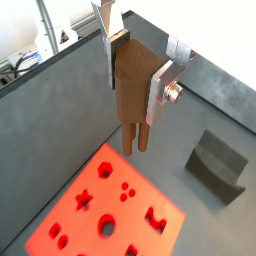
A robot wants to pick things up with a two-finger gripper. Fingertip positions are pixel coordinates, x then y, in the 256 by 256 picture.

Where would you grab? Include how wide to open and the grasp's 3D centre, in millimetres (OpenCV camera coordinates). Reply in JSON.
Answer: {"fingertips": [[183, 163], [208, 159]], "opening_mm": 68, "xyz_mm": [182, 62, 399]}

